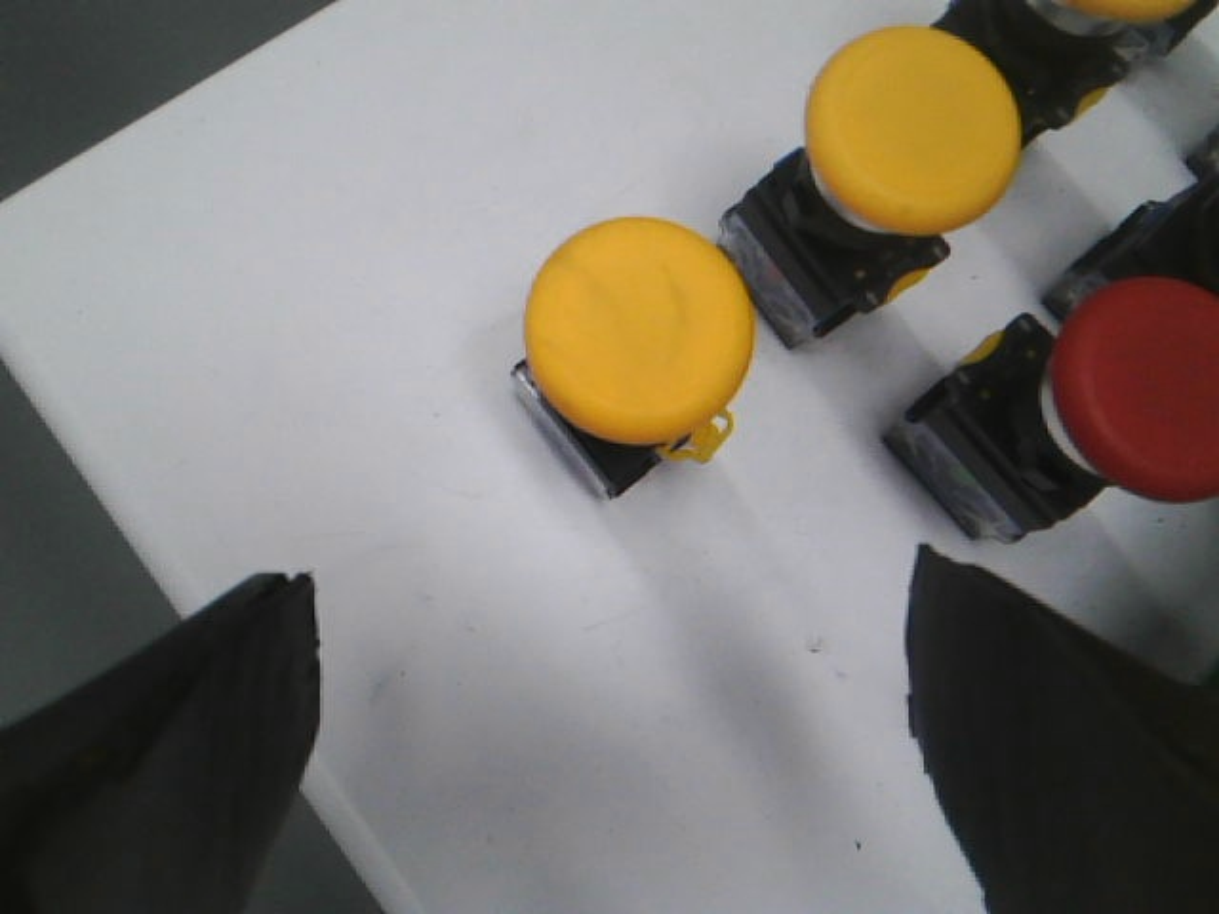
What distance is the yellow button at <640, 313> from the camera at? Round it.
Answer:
about 15 cm
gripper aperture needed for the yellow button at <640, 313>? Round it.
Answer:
about 4 cm
